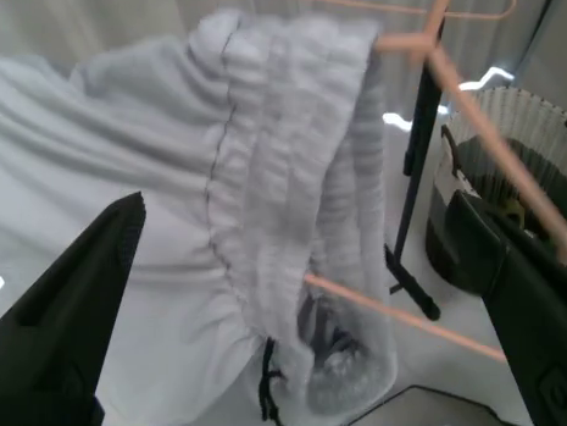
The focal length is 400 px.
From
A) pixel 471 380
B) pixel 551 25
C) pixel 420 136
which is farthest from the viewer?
pixel 551 25

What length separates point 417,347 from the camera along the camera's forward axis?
45.30 inches

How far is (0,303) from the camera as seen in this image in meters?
1.356

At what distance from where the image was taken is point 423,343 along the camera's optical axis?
1.153 meters

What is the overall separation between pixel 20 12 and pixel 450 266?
51.15 inches

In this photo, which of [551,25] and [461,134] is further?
[551,25]

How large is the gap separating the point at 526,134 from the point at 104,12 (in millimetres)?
1180

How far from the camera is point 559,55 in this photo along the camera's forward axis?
1483mm

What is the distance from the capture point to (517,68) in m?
1.649

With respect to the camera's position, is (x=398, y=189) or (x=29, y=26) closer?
(x=29, y=26)

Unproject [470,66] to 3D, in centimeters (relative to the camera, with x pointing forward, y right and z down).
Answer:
(170.2, 78.7, -61.8)

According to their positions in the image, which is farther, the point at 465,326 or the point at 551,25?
the point at 551,25

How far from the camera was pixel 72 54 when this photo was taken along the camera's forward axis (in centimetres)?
101.2

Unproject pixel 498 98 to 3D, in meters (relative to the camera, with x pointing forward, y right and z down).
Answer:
(1.134, 0.602, -0.322)

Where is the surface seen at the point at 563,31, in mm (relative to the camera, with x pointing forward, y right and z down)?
(1450, 999, -648)

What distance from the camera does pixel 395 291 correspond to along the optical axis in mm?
1231

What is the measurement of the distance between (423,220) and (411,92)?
1.882 feet

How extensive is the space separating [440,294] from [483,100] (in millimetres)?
583

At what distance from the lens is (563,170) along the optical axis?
1031mm

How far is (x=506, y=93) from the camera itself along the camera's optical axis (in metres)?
1.123

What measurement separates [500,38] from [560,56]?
0.289m

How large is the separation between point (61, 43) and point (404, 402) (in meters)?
1.298

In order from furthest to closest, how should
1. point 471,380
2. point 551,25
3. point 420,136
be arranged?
point 551,25, point 471,380, point 420,136
